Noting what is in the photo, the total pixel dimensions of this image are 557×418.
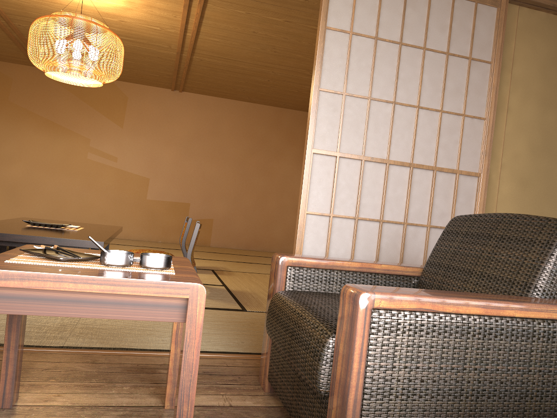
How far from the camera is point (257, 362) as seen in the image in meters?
2.19

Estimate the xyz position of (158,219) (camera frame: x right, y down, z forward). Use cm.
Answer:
(-196, 1, 788)

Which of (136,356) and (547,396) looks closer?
(547,396)

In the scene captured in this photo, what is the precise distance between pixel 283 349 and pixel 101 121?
698 centimetres

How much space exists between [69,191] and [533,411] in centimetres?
748

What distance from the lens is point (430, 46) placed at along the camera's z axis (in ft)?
12.5

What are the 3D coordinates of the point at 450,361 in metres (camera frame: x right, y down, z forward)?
(0.42, 0.35, 1.17)

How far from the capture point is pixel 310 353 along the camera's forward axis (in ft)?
4.27

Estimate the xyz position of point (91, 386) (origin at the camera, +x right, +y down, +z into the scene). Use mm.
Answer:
(-668, 597, 1720)

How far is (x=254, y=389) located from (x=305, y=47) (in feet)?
13.8

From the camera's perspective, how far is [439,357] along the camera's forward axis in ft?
3.82

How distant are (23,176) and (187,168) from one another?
8.12ft

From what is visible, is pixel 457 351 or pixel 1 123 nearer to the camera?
pixel 457 351

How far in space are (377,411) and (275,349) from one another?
2.25ft

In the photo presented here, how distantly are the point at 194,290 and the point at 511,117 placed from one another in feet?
7.20

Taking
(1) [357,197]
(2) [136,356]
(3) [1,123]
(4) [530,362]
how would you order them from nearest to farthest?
(4) [530,362] → (2) [136,356] → (1) [357,197] → (3) [1,123]

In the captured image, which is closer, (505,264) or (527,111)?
(505,264)

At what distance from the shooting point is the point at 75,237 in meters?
3.48

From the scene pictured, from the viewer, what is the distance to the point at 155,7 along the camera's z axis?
15.1 feet

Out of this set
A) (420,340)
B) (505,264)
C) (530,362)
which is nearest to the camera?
(420,340)

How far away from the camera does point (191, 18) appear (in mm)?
4747

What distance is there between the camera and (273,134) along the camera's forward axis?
8.31 meters

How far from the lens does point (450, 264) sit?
5.91 ft
